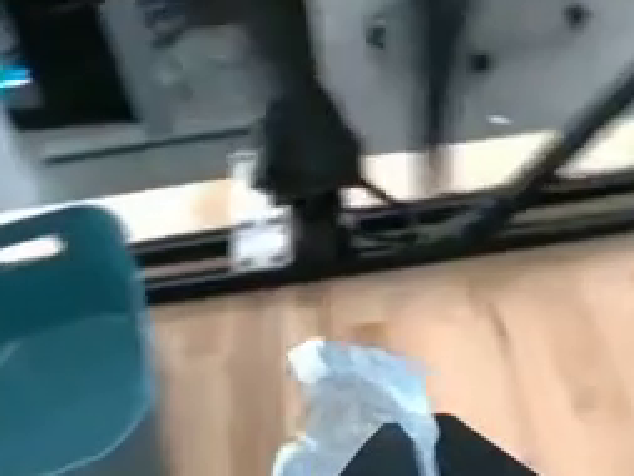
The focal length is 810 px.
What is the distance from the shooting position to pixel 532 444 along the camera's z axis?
23.22 inches

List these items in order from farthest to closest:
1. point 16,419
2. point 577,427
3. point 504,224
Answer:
point 504,224
point 16,419
point 577,427

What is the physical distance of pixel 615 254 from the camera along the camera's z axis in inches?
28.94

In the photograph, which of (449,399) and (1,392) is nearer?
(449,399)

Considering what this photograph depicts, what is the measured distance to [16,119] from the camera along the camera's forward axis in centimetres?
270.8

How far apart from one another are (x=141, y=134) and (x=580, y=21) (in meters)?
1.50

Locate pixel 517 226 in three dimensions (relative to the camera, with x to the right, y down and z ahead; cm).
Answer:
(18.8, -1.0, 75.8)

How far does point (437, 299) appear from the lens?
0.72 meters

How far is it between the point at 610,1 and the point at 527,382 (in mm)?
2549

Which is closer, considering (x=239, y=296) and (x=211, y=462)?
(x=211, y=462)

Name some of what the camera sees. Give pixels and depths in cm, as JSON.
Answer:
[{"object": "teal tub", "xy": [21, 397], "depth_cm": 70.3}]

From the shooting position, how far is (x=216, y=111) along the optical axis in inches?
104.26

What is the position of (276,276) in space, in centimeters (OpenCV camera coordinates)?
(-3.7, 3.7, 76.2)

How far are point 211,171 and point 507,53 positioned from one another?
41.35 inches

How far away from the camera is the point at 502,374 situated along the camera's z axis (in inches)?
25.41

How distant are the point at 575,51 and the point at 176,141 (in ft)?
4.26

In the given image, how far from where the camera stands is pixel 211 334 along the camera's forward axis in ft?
2.40

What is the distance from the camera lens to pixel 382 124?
2.47 m
